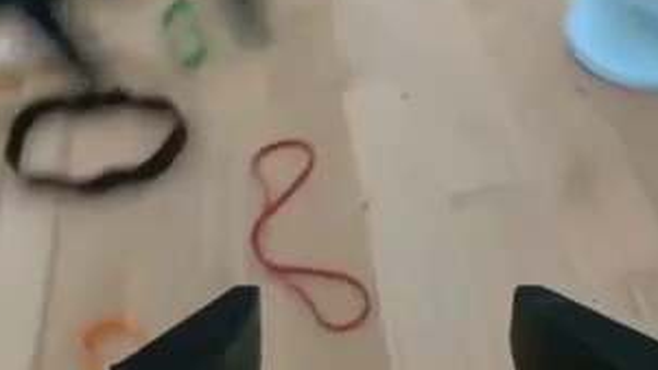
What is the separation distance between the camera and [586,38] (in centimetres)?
40.4

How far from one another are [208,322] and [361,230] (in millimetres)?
288

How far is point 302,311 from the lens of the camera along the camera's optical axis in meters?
0.355

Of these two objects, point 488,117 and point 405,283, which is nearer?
point 405,283

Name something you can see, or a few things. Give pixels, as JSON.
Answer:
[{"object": "red band", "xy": [283, 270]}]

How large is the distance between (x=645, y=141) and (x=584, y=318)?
30.7 cm

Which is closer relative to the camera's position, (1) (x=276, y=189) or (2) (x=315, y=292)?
(2) (x=315, y=292)

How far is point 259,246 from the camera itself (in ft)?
1.267

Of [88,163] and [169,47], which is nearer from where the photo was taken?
[88,163]

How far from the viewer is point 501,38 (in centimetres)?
43.5

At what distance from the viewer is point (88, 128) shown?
48.1 cm

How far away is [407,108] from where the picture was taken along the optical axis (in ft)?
1.378

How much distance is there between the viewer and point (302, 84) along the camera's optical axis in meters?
0.456

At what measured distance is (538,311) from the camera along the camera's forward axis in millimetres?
96

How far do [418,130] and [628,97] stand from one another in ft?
0.376

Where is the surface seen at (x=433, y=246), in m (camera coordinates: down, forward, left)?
(0.031, 0.360, -0.053)

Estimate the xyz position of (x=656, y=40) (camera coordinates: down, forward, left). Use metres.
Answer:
(-0.078, 0.384, -0.177)

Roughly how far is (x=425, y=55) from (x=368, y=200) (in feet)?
0.366
